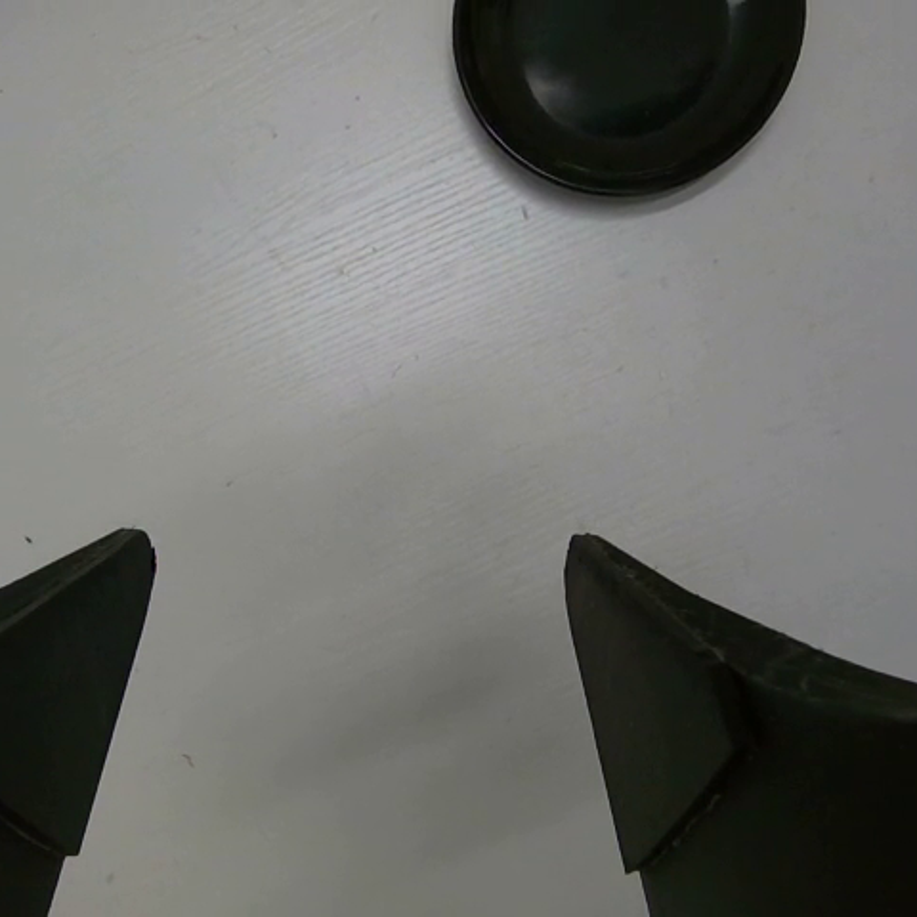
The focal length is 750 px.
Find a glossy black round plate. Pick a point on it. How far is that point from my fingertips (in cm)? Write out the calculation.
Where the fingertips would meet: pixel (354, 550), depth ≈ 14.9 cm
Glossy black round plate: pixel (614, 96), depth ≈ 33.4 cm
Forward = object depth - fingertip depth = 33.4 - 14.9 = 18.5 cm
Right of the fingertips ≈ 11.0 cm
Down from the fingertips ≈ -18.3 cm
Straight-line distance = √(forward² + right² + down²) = √(18.5² + 11.0² + (-18.3)²) = 28.3 cm
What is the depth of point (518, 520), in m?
0.358
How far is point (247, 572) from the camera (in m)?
0.371
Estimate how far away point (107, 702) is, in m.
0.129
